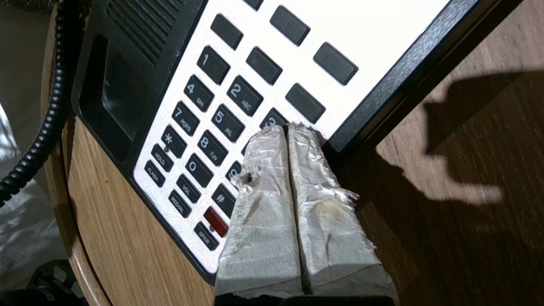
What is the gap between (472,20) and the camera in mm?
98

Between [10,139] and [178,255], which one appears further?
[10,139]

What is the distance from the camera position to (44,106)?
0.28m

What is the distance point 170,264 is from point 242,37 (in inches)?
6.74

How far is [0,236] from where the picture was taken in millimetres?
478

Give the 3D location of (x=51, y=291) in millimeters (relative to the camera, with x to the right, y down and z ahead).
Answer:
(-325, 204, 473)

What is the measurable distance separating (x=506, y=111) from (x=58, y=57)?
27.7 cm

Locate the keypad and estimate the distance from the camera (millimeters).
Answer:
(213,125), 149 millimeters

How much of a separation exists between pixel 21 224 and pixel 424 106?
22.85 inches

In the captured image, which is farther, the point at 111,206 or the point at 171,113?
the point at 111,206

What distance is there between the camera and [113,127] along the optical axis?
21.0cm

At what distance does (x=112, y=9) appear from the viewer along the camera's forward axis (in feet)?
0.56

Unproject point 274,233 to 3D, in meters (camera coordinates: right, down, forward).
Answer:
(0.000, 0.019, 0.080)

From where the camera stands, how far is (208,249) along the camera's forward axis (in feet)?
0.56

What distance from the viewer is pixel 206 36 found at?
0.14 m

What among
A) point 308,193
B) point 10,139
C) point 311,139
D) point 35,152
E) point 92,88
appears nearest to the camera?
point 308,193

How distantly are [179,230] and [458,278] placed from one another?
137 mm

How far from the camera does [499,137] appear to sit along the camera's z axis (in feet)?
0.45
